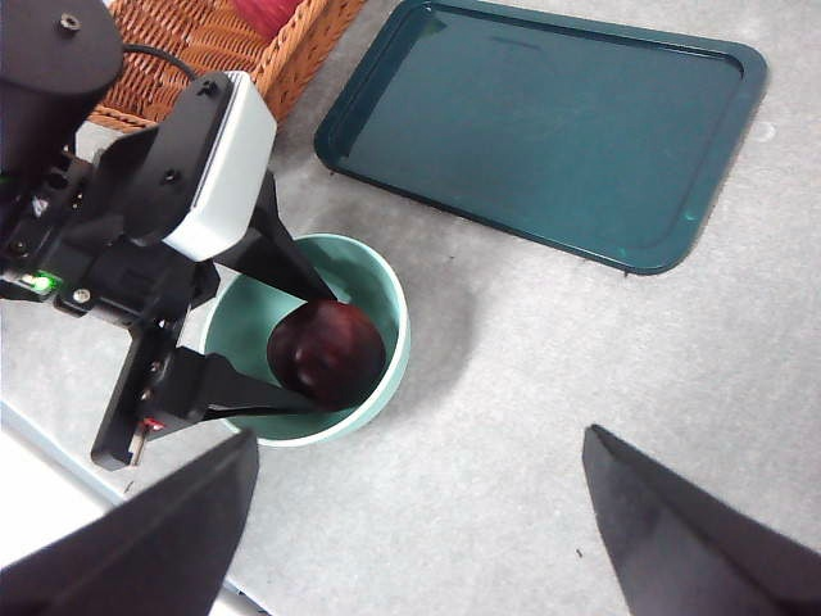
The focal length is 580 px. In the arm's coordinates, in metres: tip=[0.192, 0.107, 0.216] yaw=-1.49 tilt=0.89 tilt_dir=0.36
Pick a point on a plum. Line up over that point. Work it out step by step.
Plum: pixel (326, 347)
Going straight down, the gripper lands at: (545, 535)
Error right in the image ≈ -0.095 m
Error up in the image ≈ 0.087 m
Image right, in the arm's axes = (cos(yaw), sin(yaw)) = (cos(-1.49), sin(-1.49)) = (0.081, -0.997)
Image up, in the arm's axes = (-sin(yaw), cos(yaw)) = (0.997, 0.081)
Move = error right × image right + error up × image up = -0.095 × (0.081, -0.997) + 0.087 × (0.997, 0.081) = (0.079, 0.102) m
New position = tip + move = (0.192, 0.107) + (0.079, 0.102) = (0.271, 0.209) m
Distance to move = √(0.079² + 0.102²) = 0.129 m
Lined up before the move (within 0.02 m)? 0.129 ≥ 0.02, so no
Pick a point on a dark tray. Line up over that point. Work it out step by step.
Dark tray: pixel (577, 135)
Going straight down, the gripper lands at: (545, 535)
Error right in the image ≈ 0.043 m
Error up in the image ≈ 0.234 m
Image right, in the arm's axes = (cos(yaw), sin(yaw)) = (cos(-1.49), sin(-1.49)) = (0.081, -0.997)
Image up, in the arm's axes = (-sin(yaw), cos(yaw)) = (0.997, 0.081)
Move = error right × image right + error up × image up = 0.043 × (0.081, -0.997) + 0.234 × (0.997, 0.081) = (0.237, -0.024) m
New position = tip + move = (0.192, 0.107) + (0.237, -0.024) = (0.429, 0.083) m
Distance to move = √(0.237² + (-0.024)²) = 0.238 m
Lined up before the move (within 0.02 m)? 0.238 ≥ 0.02, so no
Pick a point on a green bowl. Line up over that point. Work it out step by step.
Green bowl: pixel (249, 308)
Going straight down, the gripper lands at: (545, 535)
Error right in the image ≈ -0.165 m
Error up in the image ≈ 0.132 m
Image right, in the arm's axes = (cos(yaw), sin(yaw)) = (cos(-1.49), sin(-1.49)) = (0.081, -0.997)
Image up, in the arm's axes = (-sin(yaw), cos(yaw)) = (0.997, 0.081)
Move = error right × image right + error up × image up = -0.165 × (0.081, -0.997) + 0.132 × (0.997, 0.081) = (0.118, 0.175) m
New position = tip + move = (0.192, 0.107) + (0.118, 0.175) = (0.310, 0.282) m
Distance to move = √(0.118² + 0.175²) = 0.211 m
Lined up before the move (within 0.02 m)? 0.211 ≥ 0.02, so no
